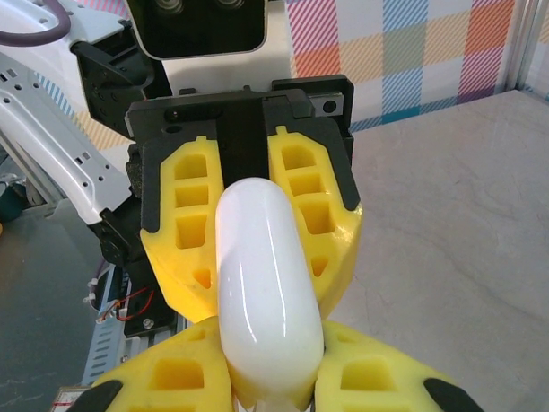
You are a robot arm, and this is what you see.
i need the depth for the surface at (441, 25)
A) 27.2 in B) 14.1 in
A) 27.2 in
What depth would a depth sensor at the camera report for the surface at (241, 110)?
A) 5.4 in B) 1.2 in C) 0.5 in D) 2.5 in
A) 5.4 in
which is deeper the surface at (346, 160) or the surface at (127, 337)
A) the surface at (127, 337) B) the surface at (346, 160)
A) the surface at (127, 337)
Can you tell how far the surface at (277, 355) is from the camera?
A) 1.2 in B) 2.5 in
B) 2.5 in
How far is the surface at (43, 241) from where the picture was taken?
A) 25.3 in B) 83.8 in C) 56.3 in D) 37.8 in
A) 25.3 in
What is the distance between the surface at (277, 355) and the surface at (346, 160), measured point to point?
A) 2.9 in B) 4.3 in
A) 2.9 in
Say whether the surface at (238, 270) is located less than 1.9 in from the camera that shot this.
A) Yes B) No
B) No
